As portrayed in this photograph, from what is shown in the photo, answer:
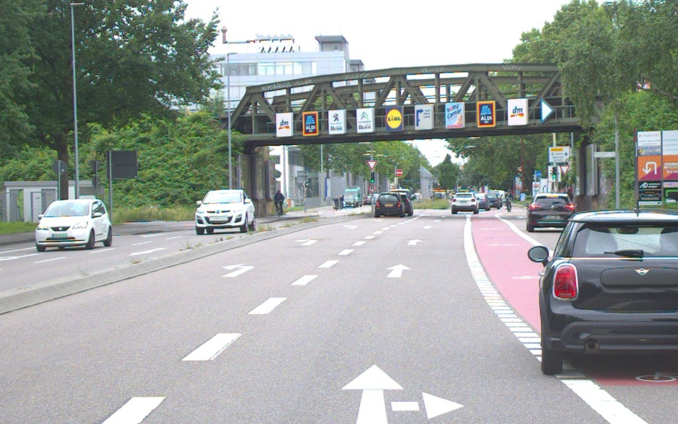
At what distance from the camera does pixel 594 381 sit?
13860 millimetres

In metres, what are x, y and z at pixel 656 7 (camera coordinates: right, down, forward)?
(11.57, -7.42, 61.25)

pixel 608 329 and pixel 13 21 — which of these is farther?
pixel 13 21

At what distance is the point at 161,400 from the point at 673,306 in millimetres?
4144

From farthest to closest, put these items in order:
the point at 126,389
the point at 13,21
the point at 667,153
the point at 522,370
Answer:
1. the point at 667,153
2. the point at 13,21
3. the point at 522,370
4. the point at 126,389

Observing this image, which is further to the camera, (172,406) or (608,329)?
(608,329)

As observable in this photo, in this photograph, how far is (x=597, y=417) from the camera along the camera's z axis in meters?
11.5

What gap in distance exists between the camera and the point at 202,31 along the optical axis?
259 ft

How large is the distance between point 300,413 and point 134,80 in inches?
2725

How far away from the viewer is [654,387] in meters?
13.4

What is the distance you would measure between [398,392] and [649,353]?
204 centimetres

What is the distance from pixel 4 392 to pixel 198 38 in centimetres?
6645

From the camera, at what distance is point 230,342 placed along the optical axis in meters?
17.3

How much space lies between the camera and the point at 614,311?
13462 mm

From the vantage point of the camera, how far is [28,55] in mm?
71480

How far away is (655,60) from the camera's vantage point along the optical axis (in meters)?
60.7

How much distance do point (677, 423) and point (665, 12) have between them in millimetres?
55667

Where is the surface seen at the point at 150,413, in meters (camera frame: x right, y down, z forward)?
(-1.32, 1.39, 11.81)

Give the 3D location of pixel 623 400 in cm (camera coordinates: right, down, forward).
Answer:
(214, 141, 1268)

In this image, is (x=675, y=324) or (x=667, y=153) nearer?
(x=675, y=324)

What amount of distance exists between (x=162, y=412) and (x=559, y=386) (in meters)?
3.43

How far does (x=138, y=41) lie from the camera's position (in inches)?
3134

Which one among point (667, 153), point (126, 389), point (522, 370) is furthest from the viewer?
point (667, 153)
